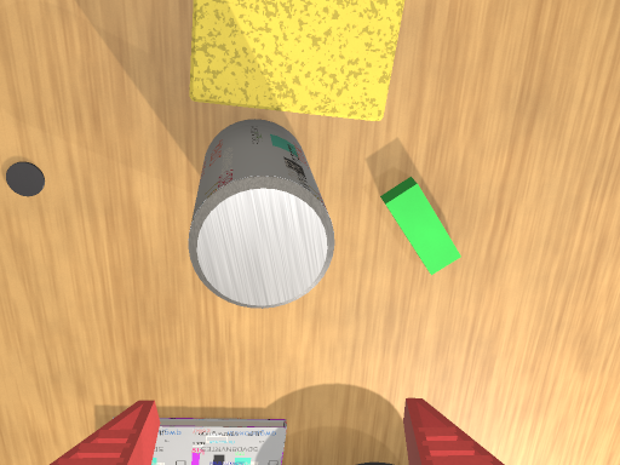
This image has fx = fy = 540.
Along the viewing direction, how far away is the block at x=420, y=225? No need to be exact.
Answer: The distance between the lens and the block at x=420, y=225 is 37 centimeters.
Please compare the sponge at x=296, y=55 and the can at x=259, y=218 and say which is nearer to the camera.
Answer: The sponge at x=296, y=55 and the can at x=259, y=218 differ in depth, and the closer of them is the can.
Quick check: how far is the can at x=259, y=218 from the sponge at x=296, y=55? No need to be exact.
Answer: The Euclidean distance from the can at x=259, y=218 to the sponge at x=296, y=55 measures 11 centimeters.
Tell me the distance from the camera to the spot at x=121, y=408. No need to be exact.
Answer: The z-distance from the camera to the spot at x=121, y=408 is 42 centimeters.
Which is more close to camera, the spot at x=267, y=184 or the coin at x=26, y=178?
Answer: Comparing the spot at x=267, y=184 with the coin at x=26, y=178, the nearer to the camera is the spot at x=267, y=184.
